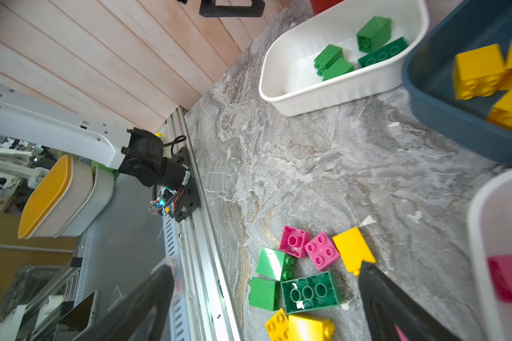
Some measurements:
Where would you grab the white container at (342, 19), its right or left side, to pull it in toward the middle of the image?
left
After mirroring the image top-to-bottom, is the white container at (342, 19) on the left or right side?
right
